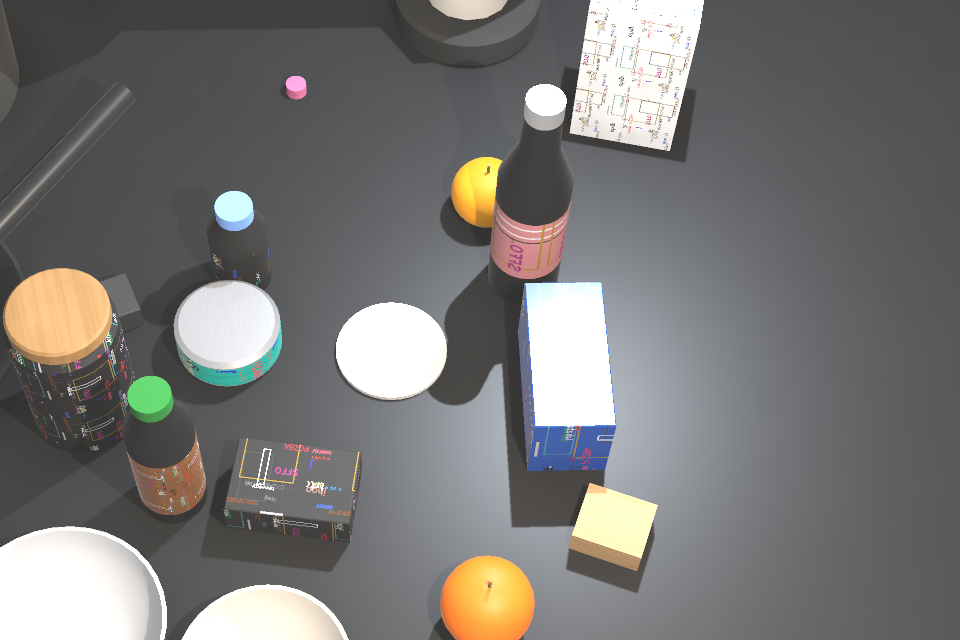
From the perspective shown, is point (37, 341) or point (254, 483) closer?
point (37, 341)

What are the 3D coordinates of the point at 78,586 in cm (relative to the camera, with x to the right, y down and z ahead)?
(-29.7, 19.7, 117.8)

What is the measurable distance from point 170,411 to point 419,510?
227mm

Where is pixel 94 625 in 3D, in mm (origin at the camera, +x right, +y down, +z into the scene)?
(-283, 224, 1167)

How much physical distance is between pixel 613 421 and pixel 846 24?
1.803 feet

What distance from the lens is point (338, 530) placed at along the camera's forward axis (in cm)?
119.9

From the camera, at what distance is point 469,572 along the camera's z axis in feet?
3.76

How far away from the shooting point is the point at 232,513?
119.4cm

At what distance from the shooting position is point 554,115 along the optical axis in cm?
115.4

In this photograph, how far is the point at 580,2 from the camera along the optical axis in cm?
152.7

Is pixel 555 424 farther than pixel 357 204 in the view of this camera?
No

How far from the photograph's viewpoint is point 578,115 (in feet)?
4.65

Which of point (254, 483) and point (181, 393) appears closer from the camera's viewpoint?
point (254, 483)

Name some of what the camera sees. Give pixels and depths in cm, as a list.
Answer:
- coaster (391, 351): 130.4 cm
- bottle (239, 241): 126.7 cm

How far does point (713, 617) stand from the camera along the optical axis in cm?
119.9

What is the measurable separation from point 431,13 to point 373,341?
1.115 ft

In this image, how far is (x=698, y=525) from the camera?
1239 mm

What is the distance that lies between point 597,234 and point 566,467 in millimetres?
233
